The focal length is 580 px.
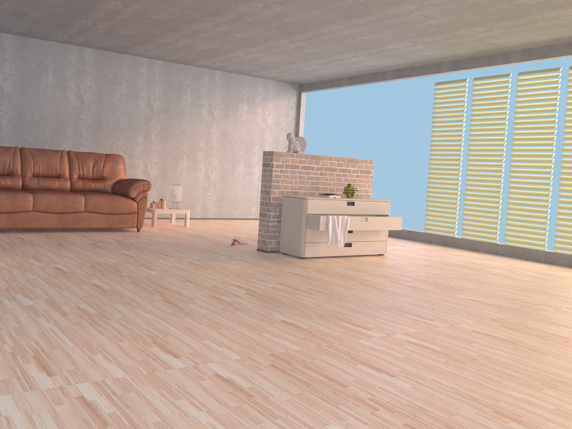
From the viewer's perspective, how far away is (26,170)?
704 centimetres

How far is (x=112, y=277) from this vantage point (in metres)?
4.23

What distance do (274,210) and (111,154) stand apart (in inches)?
115

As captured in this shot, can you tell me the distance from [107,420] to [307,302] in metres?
2.04

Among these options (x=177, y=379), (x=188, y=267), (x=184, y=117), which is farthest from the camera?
(x=184, y=117)

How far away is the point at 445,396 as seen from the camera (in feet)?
7.40

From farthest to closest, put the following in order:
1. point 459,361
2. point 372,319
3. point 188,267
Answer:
point 188,267, point 372,319, point 459,361

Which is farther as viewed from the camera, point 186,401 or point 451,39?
point 451,39

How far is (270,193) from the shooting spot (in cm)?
597

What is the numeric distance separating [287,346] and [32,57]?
22.3 ft

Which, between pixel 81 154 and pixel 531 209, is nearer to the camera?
pixel 531 209

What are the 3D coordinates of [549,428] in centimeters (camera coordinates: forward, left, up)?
(201, -91, -74)

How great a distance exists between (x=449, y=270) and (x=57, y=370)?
4.10 metres

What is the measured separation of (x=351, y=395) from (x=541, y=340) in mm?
1512

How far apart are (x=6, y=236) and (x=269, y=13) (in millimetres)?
3592

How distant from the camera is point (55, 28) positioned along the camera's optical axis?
722 centimetres

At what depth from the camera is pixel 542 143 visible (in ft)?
21.7

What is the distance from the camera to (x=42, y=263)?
4.65 meters

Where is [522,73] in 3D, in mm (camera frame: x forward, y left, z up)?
(6836, -2818, 1678)

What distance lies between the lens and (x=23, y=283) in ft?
12.7

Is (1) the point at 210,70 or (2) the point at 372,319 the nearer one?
(2) the point at 372,319

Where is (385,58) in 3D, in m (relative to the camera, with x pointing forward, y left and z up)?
(7.74, -1.34, 2.11)

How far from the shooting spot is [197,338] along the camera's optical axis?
2.83 m
